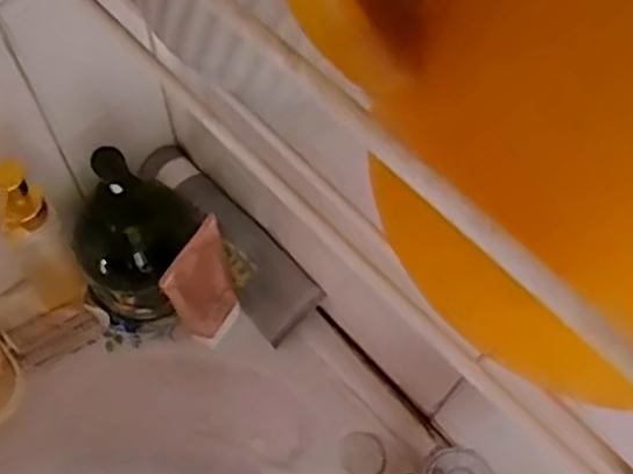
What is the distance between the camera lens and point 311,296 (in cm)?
51.6

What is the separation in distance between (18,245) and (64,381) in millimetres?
137

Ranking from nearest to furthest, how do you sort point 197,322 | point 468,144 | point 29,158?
point 468,144, point 29,158, point 197,322

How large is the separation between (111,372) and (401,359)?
0.690 feet

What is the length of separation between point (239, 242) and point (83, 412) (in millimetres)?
168

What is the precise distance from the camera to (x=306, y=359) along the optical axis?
21.13 inches

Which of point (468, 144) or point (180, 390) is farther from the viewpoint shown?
point (180, 390)

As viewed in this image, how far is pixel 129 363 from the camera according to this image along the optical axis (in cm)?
53.0

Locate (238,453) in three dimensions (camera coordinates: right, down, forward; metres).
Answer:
(-0.057, 0.155, 0.518)

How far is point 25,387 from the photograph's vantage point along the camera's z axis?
19.91 inches

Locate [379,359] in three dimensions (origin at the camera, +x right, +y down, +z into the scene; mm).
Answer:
(40, 83, 504)

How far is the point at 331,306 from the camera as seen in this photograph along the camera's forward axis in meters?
0.515

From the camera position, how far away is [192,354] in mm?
539

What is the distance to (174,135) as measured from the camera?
54.7 centimetres

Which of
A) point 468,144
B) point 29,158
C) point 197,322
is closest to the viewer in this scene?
point 468,144

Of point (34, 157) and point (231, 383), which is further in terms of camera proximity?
point (231, 383)

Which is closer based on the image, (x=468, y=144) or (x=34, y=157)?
(x=468, y=144)

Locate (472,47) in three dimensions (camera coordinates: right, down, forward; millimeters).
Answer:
(20, -25, 99)

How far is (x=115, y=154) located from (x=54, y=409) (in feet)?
0.698

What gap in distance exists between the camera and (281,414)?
1.727ft

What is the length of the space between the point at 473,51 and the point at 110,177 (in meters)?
0.350

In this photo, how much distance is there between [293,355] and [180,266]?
137 mm

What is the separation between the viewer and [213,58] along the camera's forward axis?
12.3 cm
